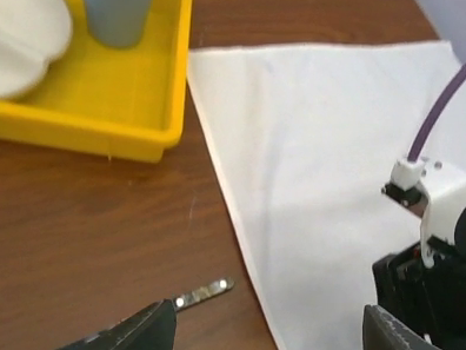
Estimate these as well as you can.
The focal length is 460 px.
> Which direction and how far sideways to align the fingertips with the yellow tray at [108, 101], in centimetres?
left 18.7 centimetres
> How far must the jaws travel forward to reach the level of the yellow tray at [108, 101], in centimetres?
35.9 centimetres
